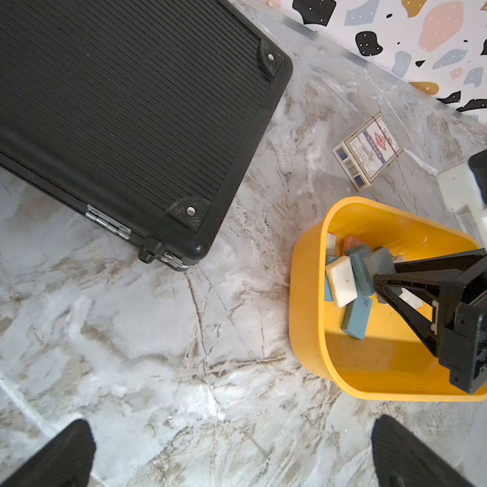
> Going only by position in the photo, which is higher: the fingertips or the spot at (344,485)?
The fingertips
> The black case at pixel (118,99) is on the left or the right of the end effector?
Left
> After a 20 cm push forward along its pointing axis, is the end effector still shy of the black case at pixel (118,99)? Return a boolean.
False
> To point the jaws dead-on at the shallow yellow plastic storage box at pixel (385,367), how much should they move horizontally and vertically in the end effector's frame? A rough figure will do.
Right: 17 cm, down: 15 cm
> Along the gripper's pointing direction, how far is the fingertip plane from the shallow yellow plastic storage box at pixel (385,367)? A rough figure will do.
Approx. 18 cm
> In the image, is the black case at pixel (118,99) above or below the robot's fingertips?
Above
